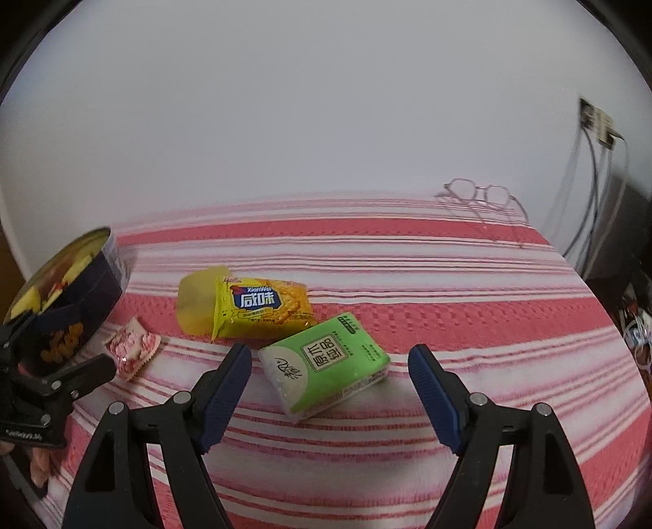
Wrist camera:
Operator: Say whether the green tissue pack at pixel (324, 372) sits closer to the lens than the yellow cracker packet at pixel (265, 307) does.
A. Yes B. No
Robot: A.
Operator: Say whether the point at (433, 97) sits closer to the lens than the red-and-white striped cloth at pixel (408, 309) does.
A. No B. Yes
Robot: A.
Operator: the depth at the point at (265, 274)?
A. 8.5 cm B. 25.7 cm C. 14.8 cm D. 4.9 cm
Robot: B.
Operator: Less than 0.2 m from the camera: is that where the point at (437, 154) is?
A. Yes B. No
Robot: B.
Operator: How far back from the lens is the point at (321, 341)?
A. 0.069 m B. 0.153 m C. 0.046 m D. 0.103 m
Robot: B.
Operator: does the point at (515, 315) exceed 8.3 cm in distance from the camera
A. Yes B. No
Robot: A.
